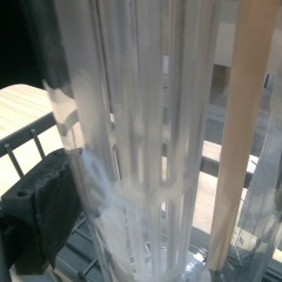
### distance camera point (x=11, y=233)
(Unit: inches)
2.5

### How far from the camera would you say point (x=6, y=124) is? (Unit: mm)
376

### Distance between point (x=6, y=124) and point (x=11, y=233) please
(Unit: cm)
35.4

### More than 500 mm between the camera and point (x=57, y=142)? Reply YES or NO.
NO

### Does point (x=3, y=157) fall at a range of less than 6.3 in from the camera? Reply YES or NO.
NO

